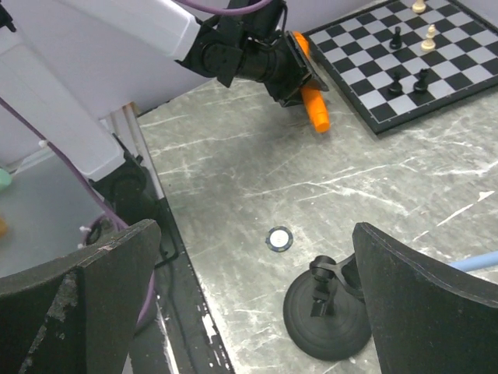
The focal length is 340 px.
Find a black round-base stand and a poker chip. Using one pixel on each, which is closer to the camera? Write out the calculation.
Black round-base stand: at (330, 335), depth ≈ 40.5 cm
Poker chip: at (280, 235), depth ≈ 50.3 cm
Comparison: 40.5 < 50.3
Answer: black round-base stand
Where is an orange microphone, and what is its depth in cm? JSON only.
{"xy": [312, 97], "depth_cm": 57.7}
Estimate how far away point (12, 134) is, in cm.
66.7
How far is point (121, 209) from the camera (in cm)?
47.9
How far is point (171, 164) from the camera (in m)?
0.625
